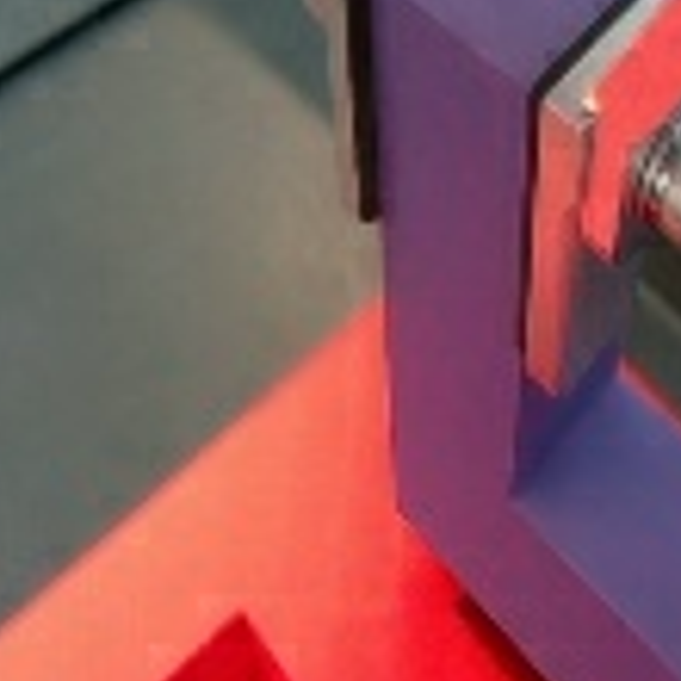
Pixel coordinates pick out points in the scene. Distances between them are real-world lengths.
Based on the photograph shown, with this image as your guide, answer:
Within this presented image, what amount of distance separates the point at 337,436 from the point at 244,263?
0.119 meters

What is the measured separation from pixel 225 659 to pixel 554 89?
0.434 feet

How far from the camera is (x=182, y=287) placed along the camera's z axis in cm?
33.6

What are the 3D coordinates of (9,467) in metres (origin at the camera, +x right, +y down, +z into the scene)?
(-0.102, 0.030, 0.306)

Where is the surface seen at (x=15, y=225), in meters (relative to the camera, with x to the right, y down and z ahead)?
(-0.116, -0.030, 0.362)

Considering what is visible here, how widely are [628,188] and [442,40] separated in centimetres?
3.1

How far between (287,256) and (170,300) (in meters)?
0.041

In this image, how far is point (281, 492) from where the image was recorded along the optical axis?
0.223 metres

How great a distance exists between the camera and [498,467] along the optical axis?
0.538ft

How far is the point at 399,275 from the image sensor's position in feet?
0.530

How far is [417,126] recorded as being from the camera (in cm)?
14.1

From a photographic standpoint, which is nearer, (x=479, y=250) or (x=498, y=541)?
(x=479, y=250)

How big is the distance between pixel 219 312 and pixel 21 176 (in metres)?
0.099

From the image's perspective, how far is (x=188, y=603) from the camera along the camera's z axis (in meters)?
0.212

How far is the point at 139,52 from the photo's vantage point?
406 millimetres

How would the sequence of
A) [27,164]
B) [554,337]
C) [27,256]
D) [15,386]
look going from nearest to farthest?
[554,337]
[15,386]
[27,256]
[27,164]

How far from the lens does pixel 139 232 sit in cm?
35.2

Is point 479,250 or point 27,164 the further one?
point 27,164

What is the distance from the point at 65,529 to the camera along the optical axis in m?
0.292

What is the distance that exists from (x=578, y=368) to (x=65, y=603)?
0.126 metres

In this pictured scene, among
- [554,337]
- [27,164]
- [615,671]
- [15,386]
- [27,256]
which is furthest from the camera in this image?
[27,164]

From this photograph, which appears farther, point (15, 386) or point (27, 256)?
point (27, 256)

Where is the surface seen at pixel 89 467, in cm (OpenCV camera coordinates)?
(-7.6, 3.0, 30.2)
